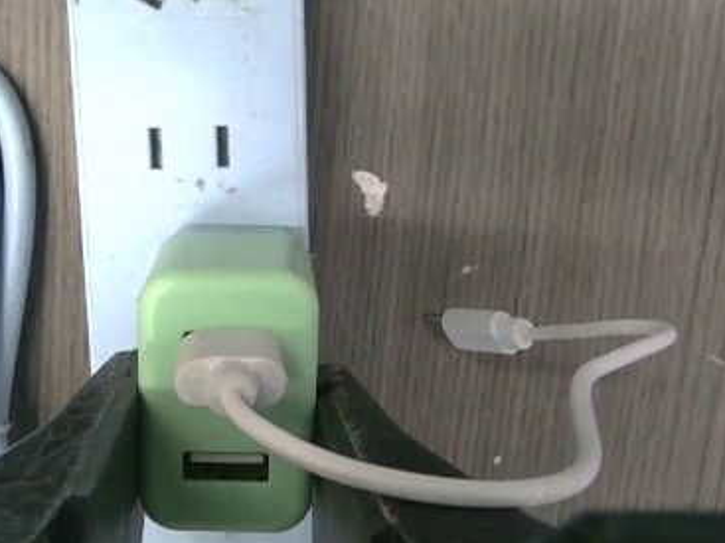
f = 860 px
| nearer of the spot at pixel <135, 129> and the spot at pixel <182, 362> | spot at pixel <182, 362> |
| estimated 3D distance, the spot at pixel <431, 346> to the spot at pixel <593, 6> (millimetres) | 79 |
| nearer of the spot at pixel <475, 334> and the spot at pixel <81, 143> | spot at pixel <81, 143> |
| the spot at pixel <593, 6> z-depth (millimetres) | 181 |
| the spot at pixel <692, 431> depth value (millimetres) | 196 |
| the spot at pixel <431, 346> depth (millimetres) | 196 |
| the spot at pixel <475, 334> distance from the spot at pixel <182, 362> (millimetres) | 88 |
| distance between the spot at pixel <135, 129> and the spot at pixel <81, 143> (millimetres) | 11 |
